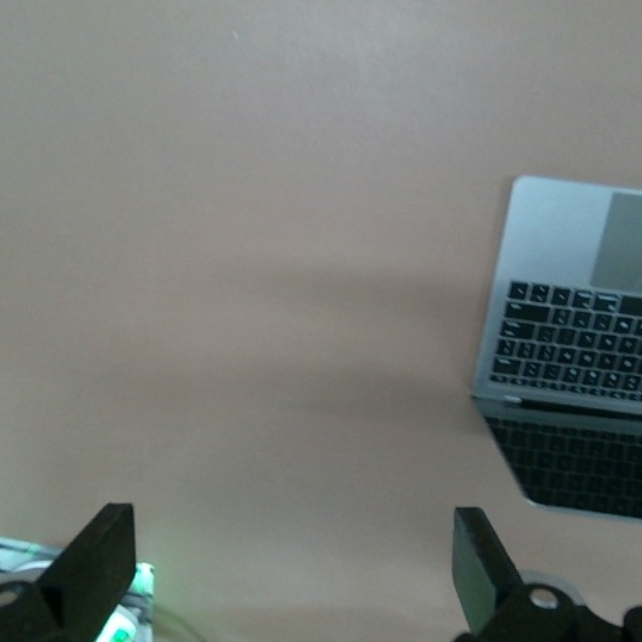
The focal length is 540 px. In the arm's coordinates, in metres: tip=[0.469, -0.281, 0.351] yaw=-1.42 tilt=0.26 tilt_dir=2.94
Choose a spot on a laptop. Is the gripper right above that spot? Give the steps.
Laptop: pixel (623, 386)
Spot straight below the gripper: (353, 254)
Error right in the image ≈ 0.255 m
Error up in the image ≈ -0.126 m
Image right, in the arm's axes = (cos(yaw), sin(yaw)) = (cos(-1.42), sin(-1.42)) = (0.150, -0.989)
Image up, in the arm's axes = (-sin(yaw), cos(yaw)) = (0.989, 0.150)
Move = error right · image right + error up · image up = 0.255 · (0.150, -0.989) + (-0.126) · (0.989, 0.150) = (-0.086, -0.271) m
Target = tip + move = (0.469, -0.281) + (-0.086, -0.271) = (0.383, -0.552) m
Length of the move = √((-0.086)² + (-0.271)²) = 0.284 m
Lined up (within 0.02 m)? 0.284 ≥ 0.02, so no
